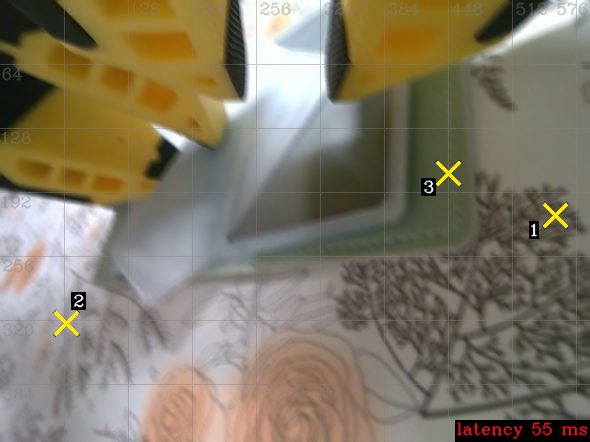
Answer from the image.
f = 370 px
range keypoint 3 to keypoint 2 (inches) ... 7.3
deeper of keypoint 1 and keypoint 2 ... keypoint 2
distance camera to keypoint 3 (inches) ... 3.1
